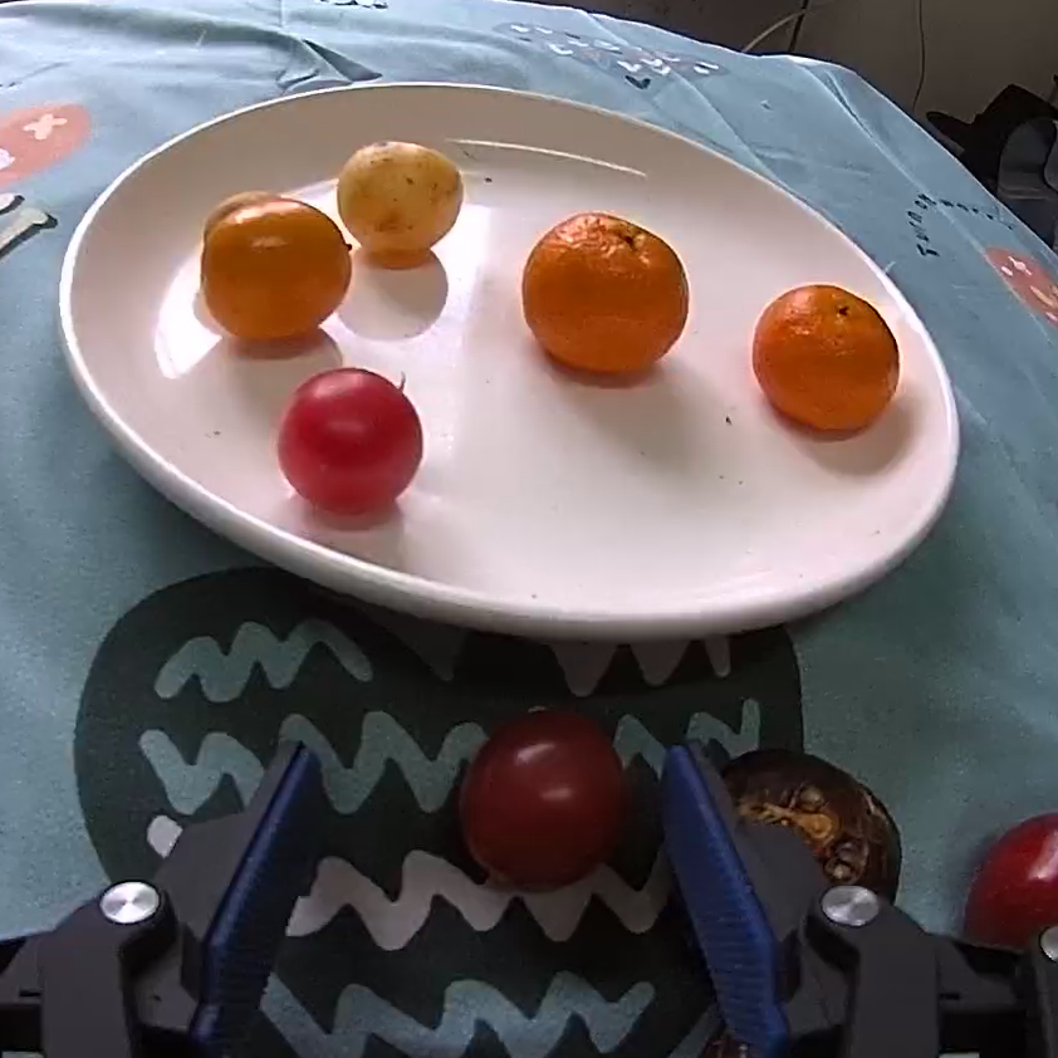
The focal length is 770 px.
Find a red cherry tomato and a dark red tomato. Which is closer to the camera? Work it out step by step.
Red cherry tomato: at (348, 441), depth ≈ 14.6 cm
Dark red tomato: at (544, 813), depth ≈ 11.7 cm
Compare the depths: 11.7 < 14.6
Closer to the camera: dark red tomato
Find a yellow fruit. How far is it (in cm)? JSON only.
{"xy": [397, 192], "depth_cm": 20.6}
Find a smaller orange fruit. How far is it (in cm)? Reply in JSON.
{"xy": [275, 265], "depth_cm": 17.4}
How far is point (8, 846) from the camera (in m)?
0.11
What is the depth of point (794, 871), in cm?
8.6
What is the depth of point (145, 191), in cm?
19.8
